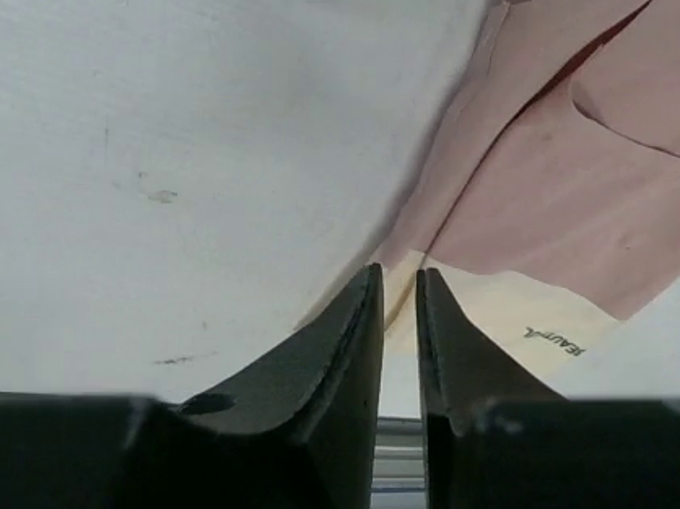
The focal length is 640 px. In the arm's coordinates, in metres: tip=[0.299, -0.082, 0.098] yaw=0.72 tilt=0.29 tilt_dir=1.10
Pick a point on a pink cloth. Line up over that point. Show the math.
Pink cloth: at (640, 106)
Spot straight below the gripper: (344, 75)
Error right in the picture ≈ 0.109 m
Error up in the picture ≈ -0.029 m
Picture right, in the arm's axes = (cos(yaw), sin(yaw)) = (cos(0.72), sin(0.72)) = (0.752, 0.659)
Picture up, in the arm's axes = (-sin(yaw), cos(yaw)) = (-0.659, 0.752)
Move = error right × picture right + error up × picture up = 0.109 × (0.752, 0.659) + (-0.029) × (-0.659, 0.752) = (0.101, 0.050) m
Target = tip + move = (0.299, -0.082) + (0.101, 0.050) = (0.400, -0.032) m
Distance to move = √(0.101² + 0.050²) = 0.113 m
Already lined up (within 0.02 m)? 0.113 ≥ 0.02, so no
